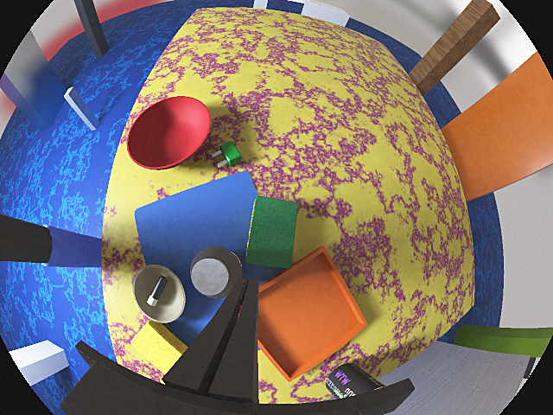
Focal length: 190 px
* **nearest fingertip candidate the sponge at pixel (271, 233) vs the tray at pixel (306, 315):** The sponge
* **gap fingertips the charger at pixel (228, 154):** 227 mm
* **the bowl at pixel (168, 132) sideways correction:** 191 mm left
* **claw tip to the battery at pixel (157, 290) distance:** 192 mm
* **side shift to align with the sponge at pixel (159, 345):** 150 mm left
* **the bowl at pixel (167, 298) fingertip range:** 201 mm
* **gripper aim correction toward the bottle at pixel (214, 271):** 29 mm left and 2 mm up
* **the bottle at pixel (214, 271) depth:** 138 mm
